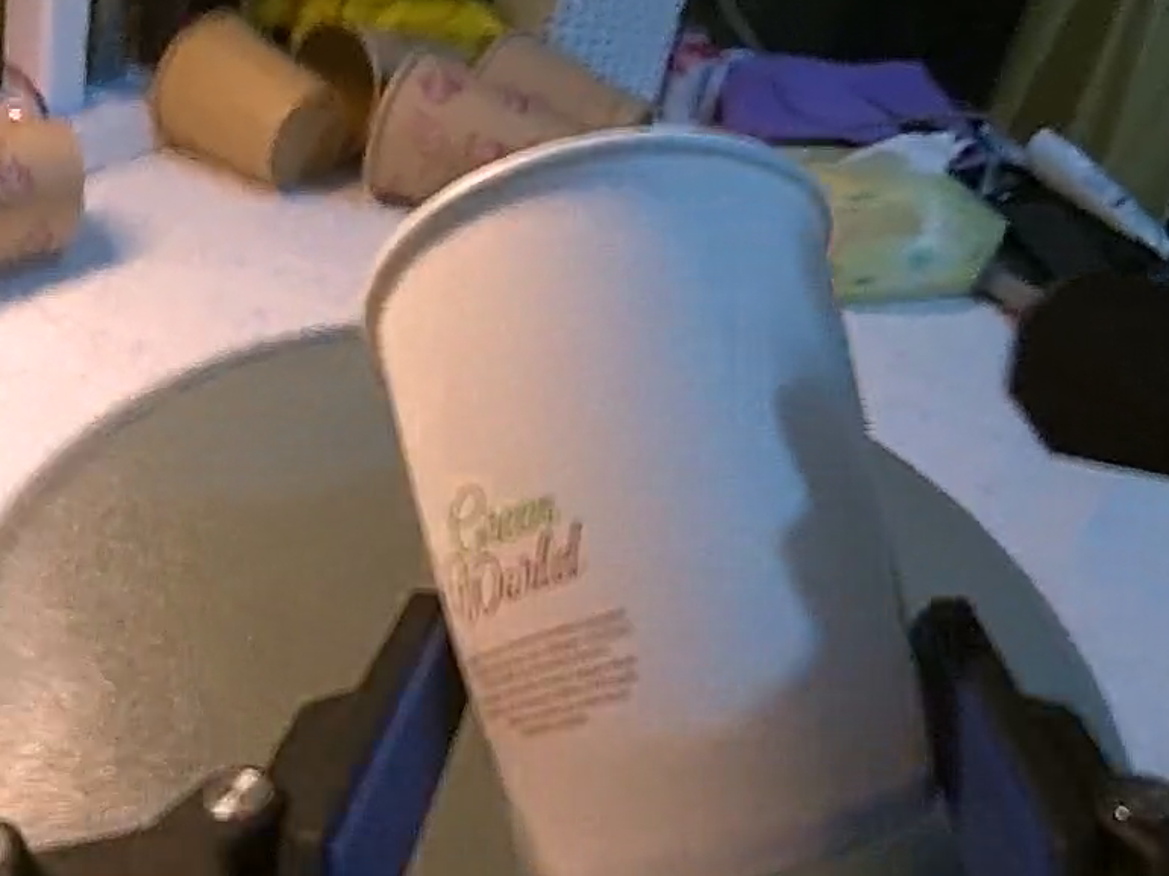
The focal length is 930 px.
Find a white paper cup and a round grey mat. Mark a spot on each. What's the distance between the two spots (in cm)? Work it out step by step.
White paper cup: pixel (645, 499), depth ~ 9.7 cm
Round grey mat: pixel (159, 620), depth ~ 18.9 cm
Difference across the image ~ 12.6 cm
Depth difference = 18.9 - 9.7 = 9.2 cm
Straight-line distance = sqrt(difference across the image**2 + depth difference**2) = sqrt(12.6**2 + 9.2**2) = 15.6 cm
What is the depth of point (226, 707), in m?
0.178
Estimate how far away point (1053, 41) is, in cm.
104.0
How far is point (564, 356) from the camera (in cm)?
9.9
